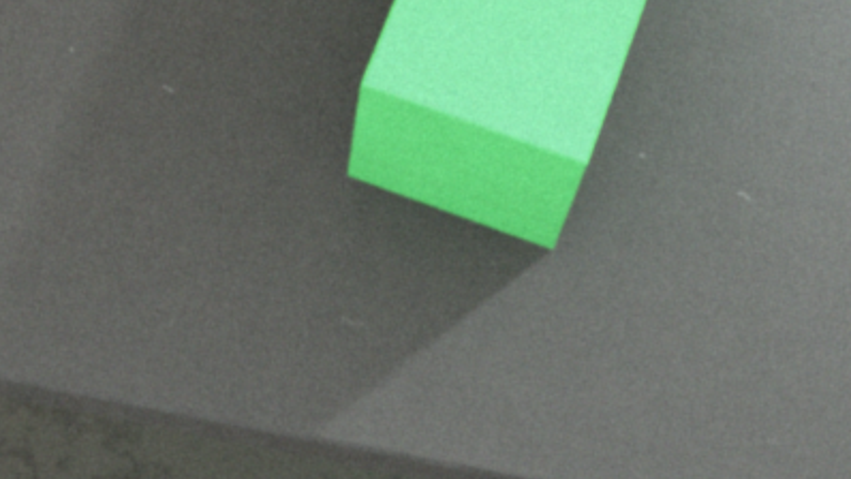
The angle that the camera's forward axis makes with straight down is 21 degrees.
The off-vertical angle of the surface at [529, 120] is 90 degrees.
